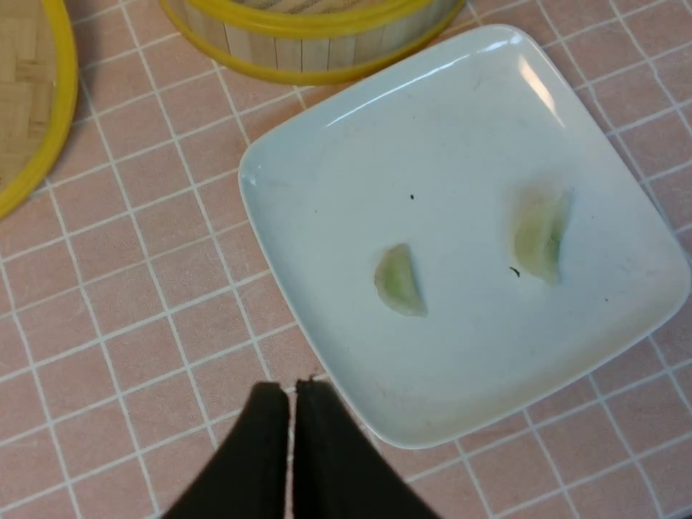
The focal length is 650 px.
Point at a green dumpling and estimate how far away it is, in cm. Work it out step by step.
Position in the image: (393, 278)
Edges: (387, 250), (405, 315)
Apparent size = √((405 - 387)² + (315 - 250)²) = 67 px
Real size ≈ 4.4 cm
Distance from the camera = focal length · real size / apparent size = 650 · 4.4 / 67 = 42.7 cm
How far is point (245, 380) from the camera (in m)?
0.43
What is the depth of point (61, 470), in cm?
41.7
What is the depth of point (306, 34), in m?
0.41
